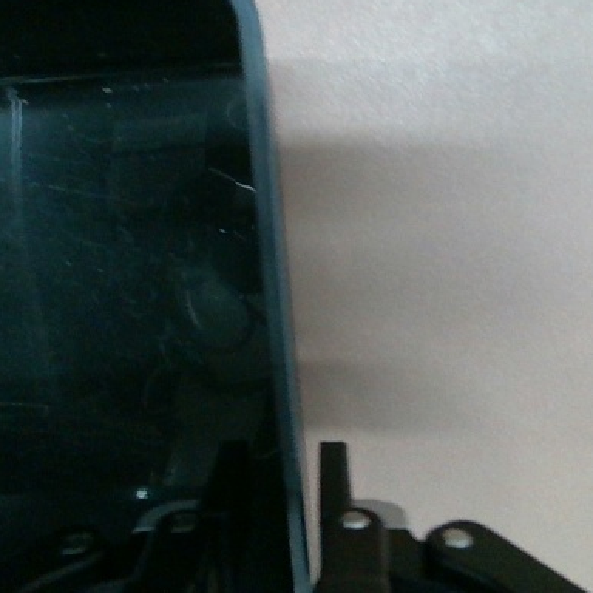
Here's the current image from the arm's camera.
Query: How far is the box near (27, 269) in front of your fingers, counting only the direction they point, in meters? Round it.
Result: 0.04m
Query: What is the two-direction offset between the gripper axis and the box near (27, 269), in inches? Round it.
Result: 3in to the left / 2in up
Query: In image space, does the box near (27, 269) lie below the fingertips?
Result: no
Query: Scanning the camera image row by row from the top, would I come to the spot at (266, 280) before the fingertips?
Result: yes
